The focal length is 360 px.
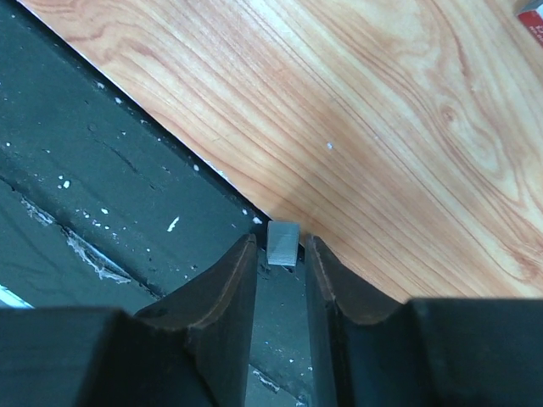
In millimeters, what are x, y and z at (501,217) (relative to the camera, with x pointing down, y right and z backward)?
(5, 87, -134)

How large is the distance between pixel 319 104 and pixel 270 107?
1.8 centimetres

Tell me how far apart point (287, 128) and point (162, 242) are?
0.073m

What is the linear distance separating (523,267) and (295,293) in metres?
0.093

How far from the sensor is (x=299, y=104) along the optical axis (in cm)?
12.8

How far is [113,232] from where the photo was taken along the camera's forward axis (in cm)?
15.9

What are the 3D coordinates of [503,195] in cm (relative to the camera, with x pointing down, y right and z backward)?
(-0.3, 8.5, -13.1)

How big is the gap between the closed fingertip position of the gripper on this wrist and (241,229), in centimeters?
1.2

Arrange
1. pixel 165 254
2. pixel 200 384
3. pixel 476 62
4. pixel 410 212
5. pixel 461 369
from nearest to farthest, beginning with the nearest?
pixel 461 369
pixel 200 384
pixel 476 62
pixel 410 212
pixel 165 254

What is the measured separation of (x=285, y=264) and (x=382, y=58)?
3.39 inches

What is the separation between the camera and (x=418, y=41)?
114 millimetres

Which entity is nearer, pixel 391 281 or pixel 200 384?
pixel 200 384

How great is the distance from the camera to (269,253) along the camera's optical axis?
15.2cm

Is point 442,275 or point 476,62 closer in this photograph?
point 476,62

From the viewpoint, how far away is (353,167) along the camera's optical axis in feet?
0.442

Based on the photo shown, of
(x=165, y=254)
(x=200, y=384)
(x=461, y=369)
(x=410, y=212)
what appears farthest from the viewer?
(x=165, y=254)

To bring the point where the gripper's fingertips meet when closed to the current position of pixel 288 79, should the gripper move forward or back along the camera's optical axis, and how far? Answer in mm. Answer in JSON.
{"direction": "back", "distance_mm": 24}

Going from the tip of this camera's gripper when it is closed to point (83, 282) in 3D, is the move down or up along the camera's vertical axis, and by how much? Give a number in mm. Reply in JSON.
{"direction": "down", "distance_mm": 20}

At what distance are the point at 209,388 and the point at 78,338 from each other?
37mm

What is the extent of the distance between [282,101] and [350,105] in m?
0.024

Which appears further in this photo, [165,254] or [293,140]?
[165,254]

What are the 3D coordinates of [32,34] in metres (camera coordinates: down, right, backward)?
(-0.061, -0.085, -0.131)

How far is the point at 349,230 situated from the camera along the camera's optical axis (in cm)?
14.6

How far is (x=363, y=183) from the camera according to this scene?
0.137 meters

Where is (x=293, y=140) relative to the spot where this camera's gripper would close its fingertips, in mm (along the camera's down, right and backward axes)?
(-40, 10, 15)

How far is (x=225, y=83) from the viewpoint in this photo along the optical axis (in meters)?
0.129

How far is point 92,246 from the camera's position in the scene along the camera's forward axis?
0.162 m
